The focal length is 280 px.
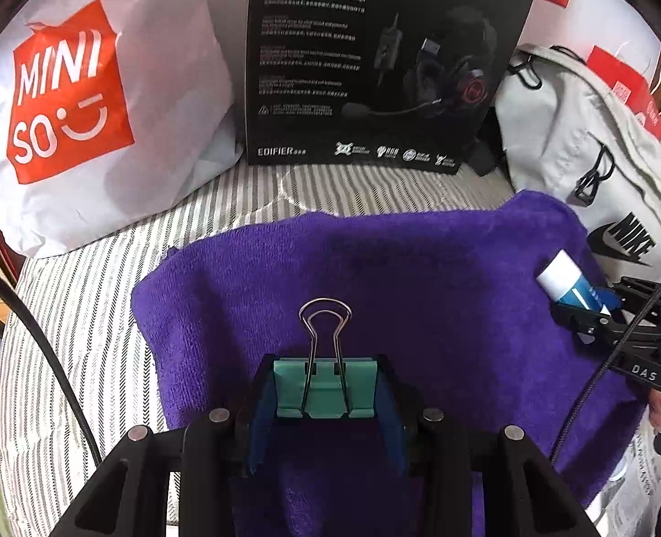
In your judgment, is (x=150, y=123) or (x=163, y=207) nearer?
(x=150, y=123)

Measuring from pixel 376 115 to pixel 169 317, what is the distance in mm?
203

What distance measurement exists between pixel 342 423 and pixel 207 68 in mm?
211

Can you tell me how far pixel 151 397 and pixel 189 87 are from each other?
172mm

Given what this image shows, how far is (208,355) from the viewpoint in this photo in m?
0.10

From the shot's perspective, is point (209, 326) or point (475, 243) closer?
point (209, 326)

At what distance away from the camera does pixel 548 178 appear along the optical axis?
204mm

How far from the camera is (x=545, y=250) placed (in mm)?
200

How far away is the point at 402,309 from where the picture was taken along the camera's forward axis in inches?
6.00

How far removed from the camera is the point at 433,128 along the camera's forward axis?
214 millimetres

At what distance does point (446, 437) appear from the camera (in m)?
0.06

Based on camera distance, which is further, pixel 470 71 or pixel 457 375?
pixel 470 71

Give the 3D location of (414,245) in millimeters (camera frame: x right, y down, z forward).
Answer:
(48, -14, 156)

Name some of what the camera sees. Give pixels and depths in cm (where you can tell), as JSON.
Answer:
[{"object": "white Miniso bag", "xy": [79, 110]}, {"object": "black Edifier headset box", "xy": [375, 74], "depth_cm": 16.8}, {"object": "purple towel", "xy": [420, 284], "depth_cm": 16.3}, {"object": "striped bedsheet", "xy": [101, 302], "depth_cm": 13.4}, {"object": "teal binder clip", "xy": [324, 391], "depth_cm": 10.5}, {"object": "stick", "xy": [565, 281], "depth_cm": 15.7}]

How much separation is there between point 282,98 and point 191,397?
0.637 ft

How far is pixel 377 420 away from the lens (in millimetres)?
116

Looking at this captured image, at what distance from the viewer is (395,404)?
0.250 ft

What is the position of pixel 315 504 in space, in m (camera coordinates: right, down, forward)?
(-0.006, 0.102, 0.090)
